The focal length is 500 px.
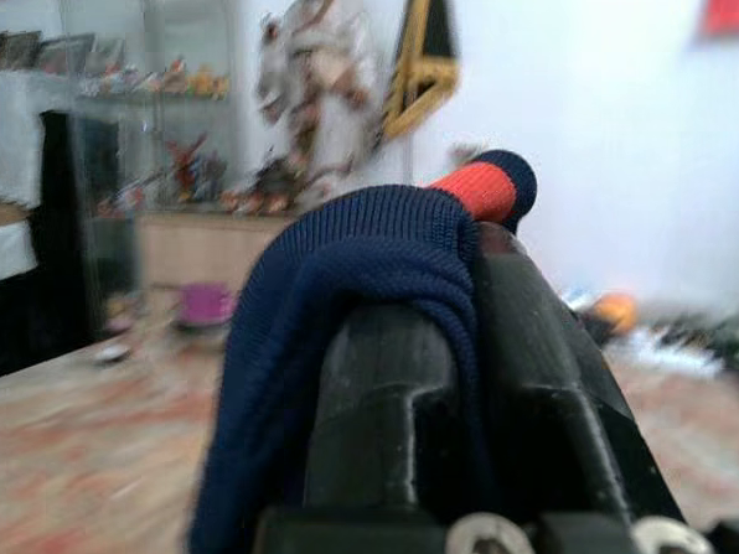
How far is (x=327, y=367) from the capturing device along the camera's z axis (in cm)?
6.3

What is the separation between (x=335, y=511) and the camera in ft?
0.191

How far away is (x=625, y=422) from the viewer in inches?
2.68

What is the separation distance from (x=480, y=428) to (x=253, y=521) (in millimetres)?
37

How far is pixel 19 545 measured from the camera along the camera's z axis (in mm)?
402

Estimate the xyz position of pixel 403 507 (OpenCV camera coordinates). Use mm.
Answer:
(4, 29, 63)

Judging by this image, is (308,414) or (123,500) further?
(123,500)

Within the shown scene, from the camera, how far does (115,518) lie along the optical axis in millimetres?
441

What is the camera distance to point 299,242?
0.073 m

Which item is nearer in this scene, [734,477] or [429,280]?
[429,280]

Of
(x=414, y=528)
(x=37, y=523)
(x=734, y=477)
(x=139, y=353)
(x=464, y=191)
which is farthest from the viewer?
(x=139, y=353)

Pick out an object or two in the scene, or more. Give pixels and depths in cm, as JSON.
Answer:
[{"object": "blue sock", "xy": [477, 186], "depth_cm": 9.2}]

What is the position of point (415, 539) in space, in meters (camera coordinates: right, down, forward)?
(0.005, 0.029, 0.055)

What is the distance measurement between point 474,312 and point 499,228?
0.109 feet

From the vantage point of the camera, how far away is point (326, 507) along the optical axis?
0.059 meters

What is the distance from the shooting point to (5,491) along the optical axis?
46.7 cm

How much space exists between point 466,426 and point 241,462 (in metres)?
0.032

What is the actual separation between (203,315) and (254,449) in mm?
769
